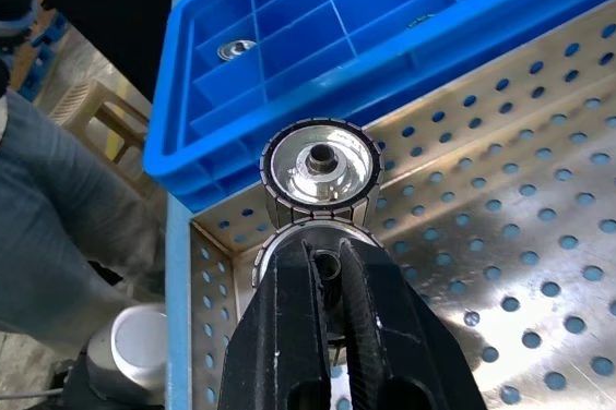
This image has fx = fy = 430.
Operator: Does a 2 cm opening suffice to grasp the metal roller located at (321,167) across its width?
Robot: No.
